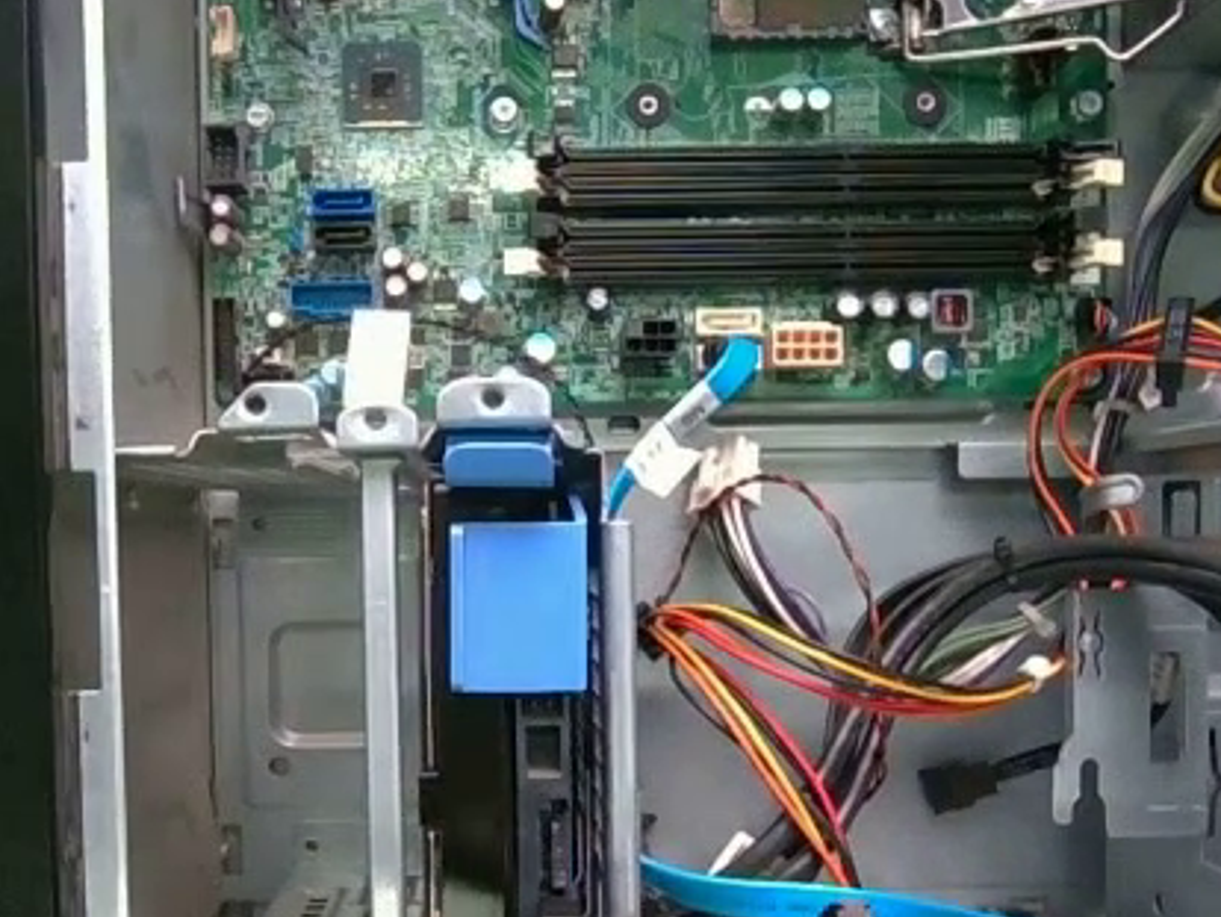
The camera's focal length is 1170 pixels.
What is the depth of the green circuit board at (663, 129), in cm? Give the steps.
True size: about 24.1 cm
Opposite edges: (219, 129), (1104, 129)
Size in pixels = 1104 - 219 = 885 px
Depth = focal length * true size / size in pixels = 1170 * 24.1 / 885 = 31.9 cm
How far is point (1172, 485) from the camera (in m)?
0.290
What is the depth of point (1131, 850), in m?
0.316
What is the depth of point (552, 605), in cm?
18.1
